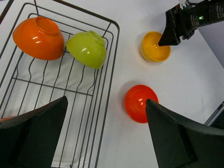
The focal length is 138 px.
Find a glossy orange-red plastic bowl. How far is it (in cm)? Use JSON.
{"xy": [38, 38], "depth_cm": 29.6}
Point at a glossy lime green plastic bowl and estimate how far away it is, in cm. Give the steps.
Position in the image: (87, 49)
Edges: (72, 36), (105, 59)
Span in pixels = sqrt((105 - 72)^2 + (59 - 36)^2) = 40 px
True span ≈ 9.9 cm
Distance from the camera = focal length * true span / span in pixels = 138 * 9.9 / 40 = 34.2 cm
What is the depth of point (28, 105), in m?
0.353
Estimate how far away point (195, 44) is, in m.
0.615
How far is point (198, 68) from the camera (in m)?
0.586
